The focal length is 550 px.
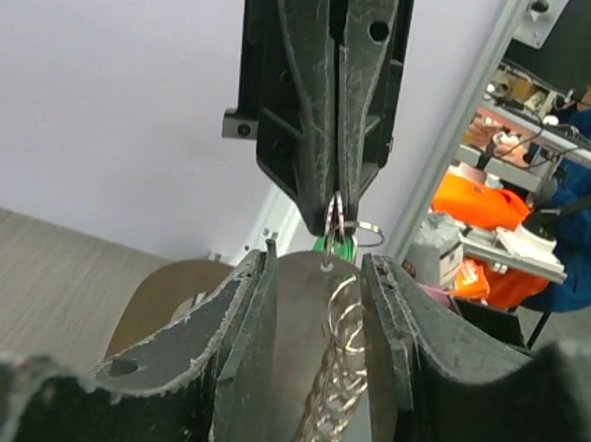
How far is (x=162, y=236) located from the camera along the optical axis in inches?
35.98

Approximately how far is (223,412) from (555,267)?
151.2 centimetres

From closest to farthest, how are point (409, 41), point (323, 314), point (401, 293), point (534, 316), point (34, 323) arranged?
point (401, 293) → point (323, 314) → point (34, 323) → point (409, 41) → point (534, 316)

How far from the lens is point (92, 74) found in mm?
806

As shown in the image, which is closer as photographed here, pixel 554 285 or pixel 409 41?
pixel 409 41

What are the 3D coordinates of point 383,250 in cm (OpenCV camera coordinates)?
(15.1, 5.1, 93.7)

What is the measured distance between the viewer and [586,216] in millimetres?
1402

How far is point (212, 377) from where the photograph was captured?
0.07m

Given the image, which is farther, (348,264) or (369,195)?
(369,195)

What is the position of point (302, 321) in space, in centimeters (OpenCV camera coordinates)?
(0.2, 2.9, 15.9)

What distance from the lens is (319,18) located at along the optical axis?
19.8 centimetres

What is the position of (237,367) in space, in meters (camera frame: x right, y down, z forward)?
(-0.009, 0.024, 0.092)

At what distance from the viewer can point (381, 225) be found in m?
0.92

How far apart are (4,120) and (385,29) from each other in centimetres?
78.3

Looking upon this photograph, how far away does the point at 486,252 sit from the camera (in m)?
1.40

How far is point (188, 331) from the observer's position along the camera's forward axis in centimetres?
9.3

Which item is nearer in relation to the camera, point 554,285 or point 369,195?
point 369,195

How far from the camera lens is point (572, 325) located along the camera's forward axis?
3331mm

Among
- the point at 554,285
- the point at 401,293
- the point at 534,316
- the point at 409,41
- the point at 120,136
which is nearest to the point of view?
the point at 401,293

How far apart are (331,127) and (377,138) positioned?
0.06 metres

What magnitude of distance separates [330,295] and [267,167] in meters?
0.08

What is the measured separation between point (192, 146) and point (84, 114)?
6.46 inches

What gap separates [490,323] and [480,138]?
347 millimetres
